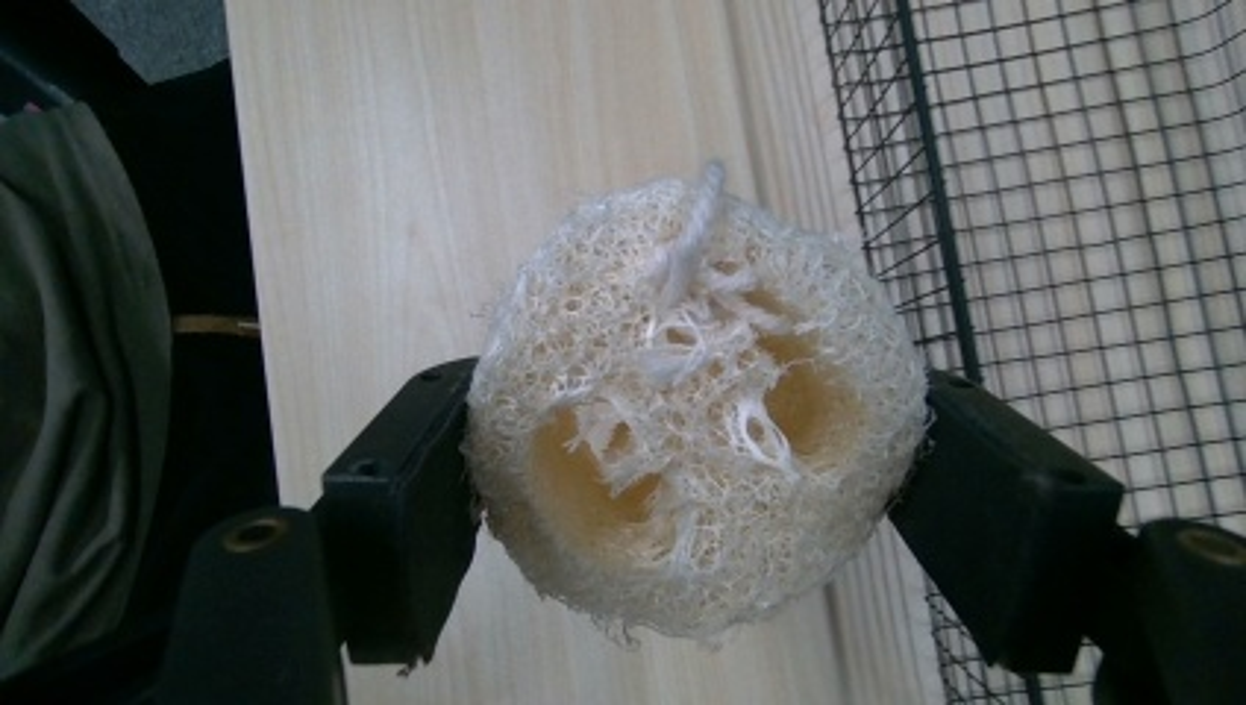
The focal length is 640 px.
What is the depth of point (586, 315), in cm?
6.8
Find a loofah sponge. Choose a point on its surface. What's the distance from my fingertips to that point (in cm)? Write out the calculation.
Where the fingertips would meet: at (671, 401), depth ≈ 11.2 cm
Loofah sponge: at (697, 418), depth ≈ 6.9 cm
Forward = object depth - fingertip depth = 6.9 - 11.2 = -4.3 cm
Right of the fingertips ≈ -0.1 cm
Down from the fingertips ≈ -0.1 cm
Total distance = √(forward² + right² + down²) = √((-4.3)² + (-0.1)² + (-0.1)²) = 4.3 cm
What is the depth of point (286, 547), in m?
0.06
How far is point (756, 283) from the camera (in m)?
0.07
